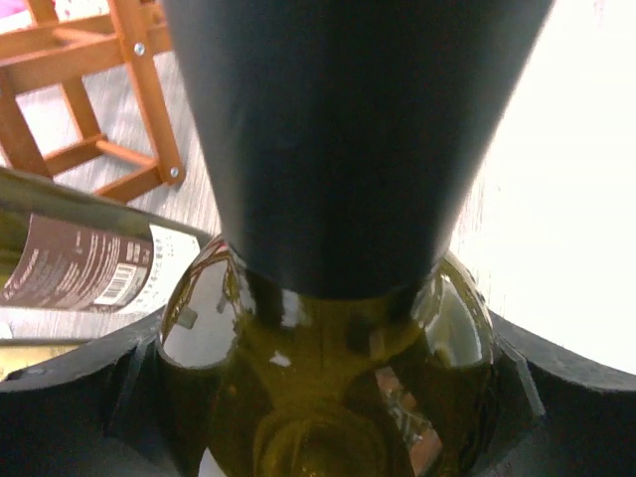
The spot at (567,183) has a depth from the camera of 0.256 m.
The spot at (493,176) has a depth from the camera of 0.277 m.
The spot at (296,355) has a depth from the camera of 0.078 m.
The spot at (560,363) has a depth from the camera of 0.078 m.
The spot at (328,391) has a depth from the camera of 0.078 m.
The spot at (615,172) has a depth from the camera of 0.246 m.
